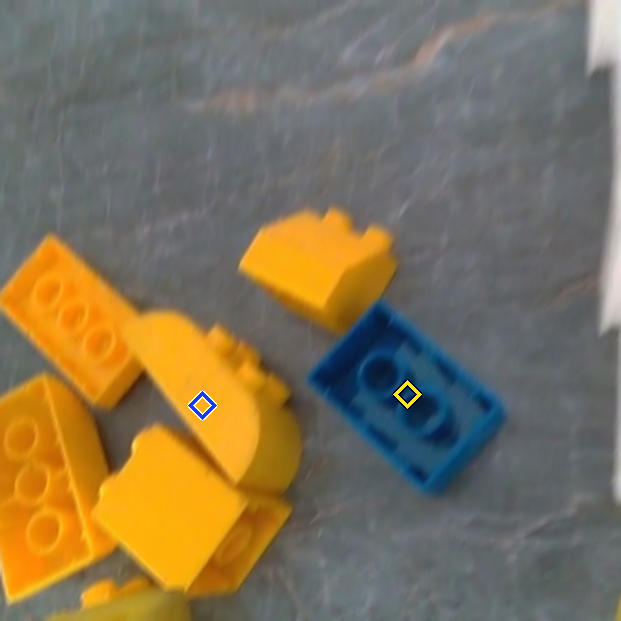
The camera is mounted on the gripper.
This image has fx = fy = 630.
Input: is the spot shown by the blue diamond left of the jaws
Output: yes
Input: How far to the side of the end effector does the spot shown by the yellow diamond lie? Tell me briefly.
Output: About 0.1 centimeters to the right.
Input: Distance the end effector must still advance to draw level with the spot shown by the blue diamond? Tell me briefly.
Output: Close to 8.8 centimeters.
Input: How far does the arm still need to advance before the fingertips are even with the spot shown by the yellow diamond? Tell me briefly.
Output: Still 8.6 centimeters.
